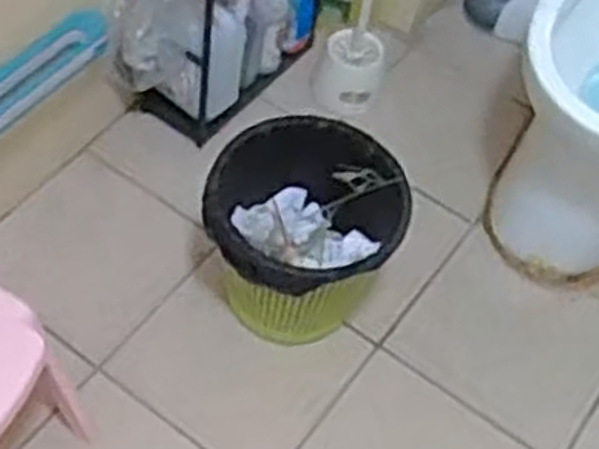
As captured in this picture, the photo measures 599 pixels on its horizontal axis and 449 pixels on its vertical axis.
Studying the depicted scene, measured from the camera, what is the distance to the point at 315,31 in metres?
1.894

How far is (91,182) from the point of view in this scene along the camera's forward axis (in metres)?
1.597

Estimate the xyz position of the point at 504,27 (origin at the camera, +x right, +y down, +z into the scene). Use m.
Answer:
(0.392, -0.384, 1.998)

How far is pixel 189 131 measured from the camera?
1.760 m

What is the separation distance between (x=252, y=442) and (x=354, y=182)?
1.325 ft

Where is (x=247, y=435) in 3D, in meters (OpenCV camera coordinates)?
(-0.077, 0.308, 1.470)

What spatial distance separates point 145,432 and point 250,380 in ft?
0.613

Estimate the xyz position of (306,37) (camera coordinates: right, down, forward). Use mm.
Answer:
(10, -347, 1870)

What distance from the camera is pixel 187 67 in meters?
1.635

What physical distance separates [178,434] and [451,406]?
42.3 cm

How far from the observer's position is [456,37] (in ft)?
6.124

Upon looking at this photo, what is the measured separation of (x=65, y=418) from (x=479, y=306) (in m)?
0.674

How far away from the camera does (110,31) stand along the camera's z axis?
154.9 centimetres

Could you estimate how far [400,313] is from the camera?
1.614m

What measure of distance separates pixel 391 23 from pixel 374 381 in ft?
2.217

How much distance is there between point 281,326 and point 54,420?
37.8cm

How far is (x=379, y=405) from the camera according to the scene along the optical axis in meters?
1.551

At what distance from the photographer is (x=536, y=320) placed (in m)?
1.645
